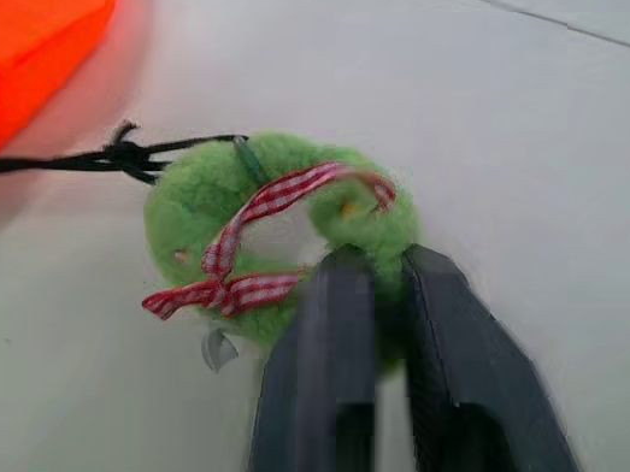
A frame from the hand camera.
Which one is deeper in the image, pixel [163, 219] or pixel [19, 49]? pixel [19, 49]
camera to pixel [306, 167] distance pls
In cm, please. 10.3
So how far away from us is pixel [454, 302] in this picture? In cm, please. 7.0
